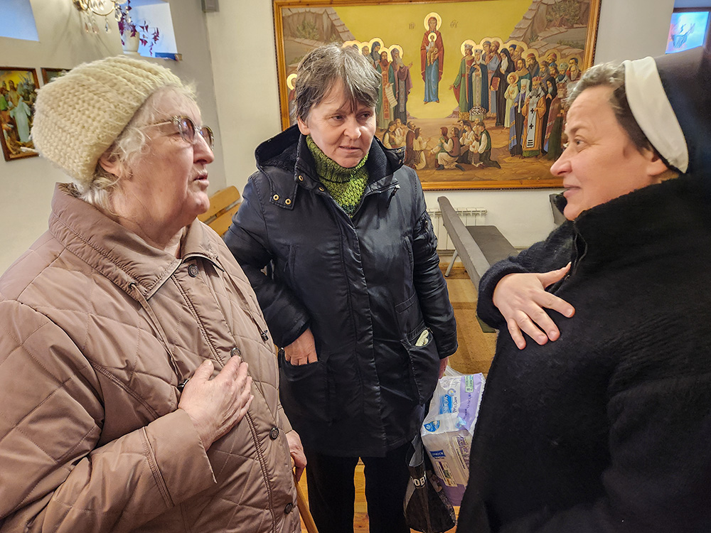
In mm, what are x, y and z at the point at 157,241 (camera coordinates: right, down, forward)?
(-459, -57, 1040)

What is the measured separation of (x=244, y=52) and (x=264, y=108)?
1.89 feet

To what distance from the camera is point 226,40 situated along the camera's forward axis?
4688 millimetres

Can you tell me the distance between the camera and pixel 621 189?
791 mm

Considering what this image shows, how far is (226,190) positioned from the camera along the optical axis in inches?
193

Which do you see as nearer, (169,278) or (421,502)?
(169,278)

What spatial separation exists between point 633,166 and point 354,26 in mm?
4445

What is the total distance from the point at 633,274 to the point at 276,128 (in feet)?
15.5

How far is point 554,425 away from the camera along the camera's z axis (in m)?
0.83

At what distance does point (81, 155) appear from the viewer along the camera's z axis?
91 cm

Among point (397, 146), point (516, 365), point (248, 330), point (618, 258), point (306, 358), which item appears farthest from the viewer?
point (397, 146)

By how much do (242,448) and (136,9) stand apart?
167 inches

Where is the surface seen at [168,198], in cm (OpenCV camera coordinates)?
(-42, -15, 100)

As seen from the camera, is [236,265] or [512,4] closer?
[236,265]

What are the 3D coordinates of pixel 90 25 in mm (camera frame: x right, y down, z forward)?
(-1724, -1567, 2920)

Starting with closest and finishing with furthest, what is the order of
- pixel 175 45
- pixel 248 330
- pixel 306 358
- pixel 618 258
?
1. pixel 618 258
2. pixel 248 330
3. pixel 306 358
4. pixel 175 45

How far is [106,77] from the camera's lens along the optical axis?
0.93 m

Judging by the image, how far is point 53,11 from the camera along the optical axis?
8.61 ft

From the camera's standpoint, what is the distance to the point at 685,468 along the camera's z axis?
0.64 m

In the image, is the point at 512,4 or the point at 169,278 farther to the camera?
the point at 512,4

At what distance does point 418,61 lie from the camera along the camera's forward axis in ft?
15.3

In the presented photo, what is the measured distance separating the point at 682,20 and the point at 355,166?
214 inches

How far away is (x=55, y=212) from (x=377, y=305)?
899mm
